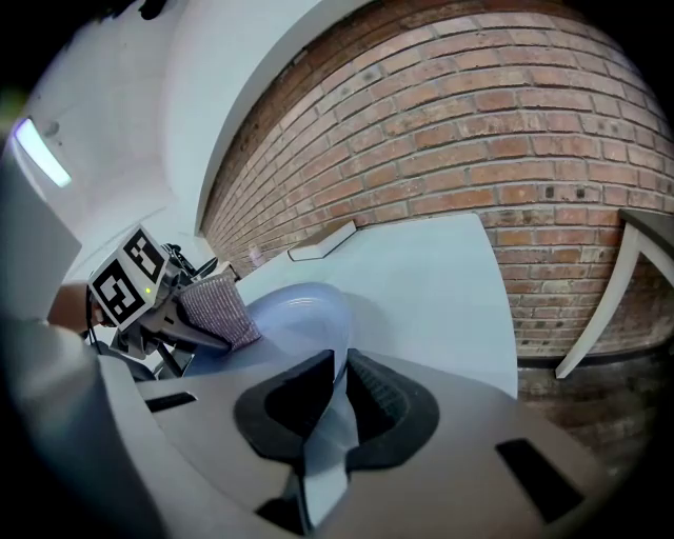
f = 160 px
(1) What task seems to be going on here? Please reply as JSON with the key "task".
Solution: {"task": "handling a bluish plate-like object with a gripper while another gripper holds a cloth-like item, possibly to wipe it"}
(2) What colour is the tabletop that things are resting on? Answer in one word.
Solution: White
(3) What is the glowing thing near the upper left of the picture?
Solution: A ceiling light
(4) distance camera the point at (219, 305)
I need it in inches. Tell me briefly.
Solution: Approximately 7.1 inches.
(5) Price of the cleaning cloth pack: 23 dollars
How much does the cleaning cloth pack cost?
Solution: The cleaning cloth pack costs 23 dollars.
